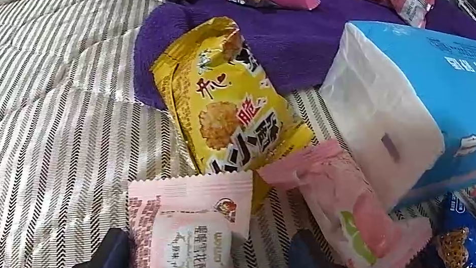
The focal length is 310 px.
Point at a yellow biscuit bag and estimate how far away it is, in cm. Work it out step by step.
Pixel: (233, 121)
Edge pixels: (189, 31), (262, 165)
Size in the image = √((262 − 189)² + (165 − 31)²) = 153 px
True size ≈ 6.2 cm
Depth = focal length × true size / size in the image = 310 × 6.2 / 153 = 12.6 cm
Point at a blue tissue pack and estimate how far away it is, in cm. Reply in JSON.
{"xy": [469, 112], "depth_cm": 9.5}
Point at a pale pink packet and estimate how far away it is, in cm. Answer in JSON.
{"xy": [374, 244], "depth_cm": 9.4}
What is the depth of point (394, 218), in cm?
12.8
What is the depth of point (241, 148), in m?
0.121
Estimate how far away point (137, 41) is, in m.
0.160
